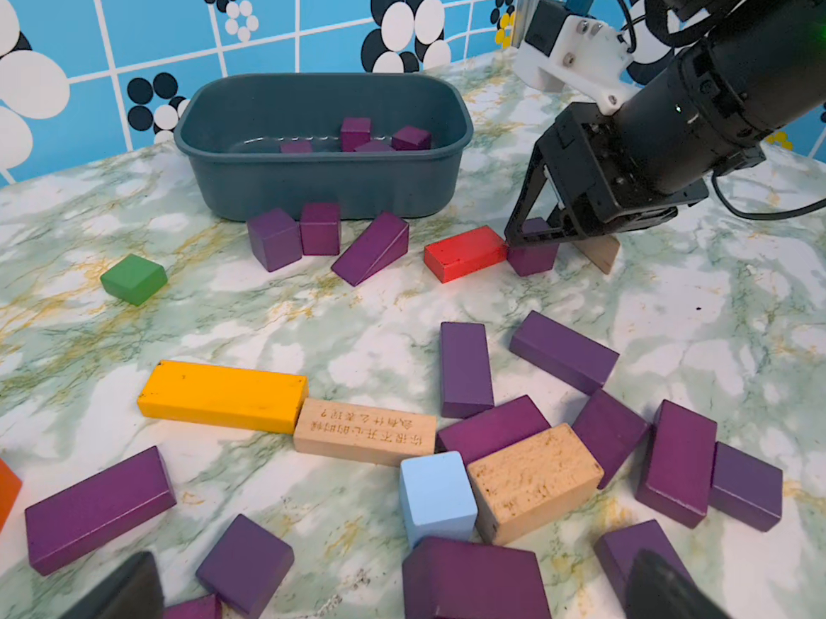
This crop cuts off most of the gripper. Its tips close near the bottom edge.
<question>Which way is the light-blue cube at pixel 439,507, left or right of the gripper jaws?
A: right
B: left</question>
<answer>A: right</answer>
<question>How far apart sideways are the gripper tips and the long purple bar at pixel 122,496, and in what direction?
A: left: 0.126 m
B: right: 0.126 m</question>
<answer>A: left: 0.126 m</answer>
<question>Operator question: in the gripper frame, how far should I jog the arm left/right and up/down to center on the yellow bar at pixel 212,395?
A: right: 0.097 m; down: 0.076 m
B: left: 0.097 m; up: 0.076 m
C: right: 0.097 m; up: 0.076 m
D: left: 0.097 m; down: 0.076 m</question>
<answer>D: left: 0.097 m; down: 0.076 m</answer>
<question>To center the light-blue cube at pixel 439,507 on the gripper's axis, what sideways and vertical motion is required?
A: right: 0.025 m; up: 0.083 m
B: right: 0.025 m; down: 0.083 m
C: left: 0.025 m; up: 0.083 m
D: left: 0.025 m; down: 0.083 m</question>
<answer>B: right: 0.025 m; down: 0.083 m</answer>
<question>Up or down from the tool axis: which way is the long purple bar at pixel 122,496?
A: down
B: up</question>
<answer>A: down</answer>
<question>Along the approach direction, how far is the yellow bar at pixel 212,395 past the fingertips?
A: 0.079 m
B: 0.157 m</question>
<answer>B: 0.157 m</answer>
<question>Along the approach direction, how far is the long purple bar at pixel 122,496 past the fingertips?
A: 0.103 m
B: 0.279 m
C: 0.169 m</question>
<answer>A: 0.103 m</answer>
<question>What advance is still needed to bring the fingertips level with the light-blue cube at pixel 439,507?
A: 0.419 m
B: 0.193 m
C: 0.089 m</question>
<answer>C: 0.089 m</answer>
